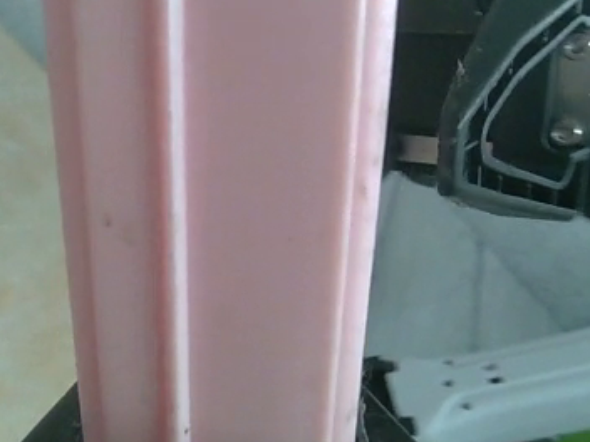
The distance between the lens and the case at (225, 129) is 2.5 inches.
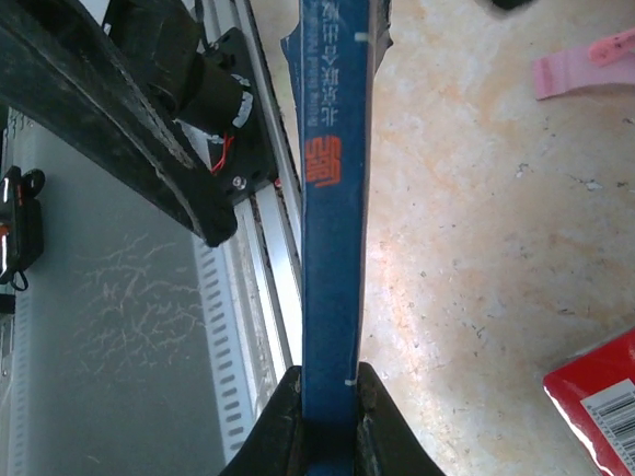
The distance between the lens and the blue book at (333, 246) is 2.7 inches.
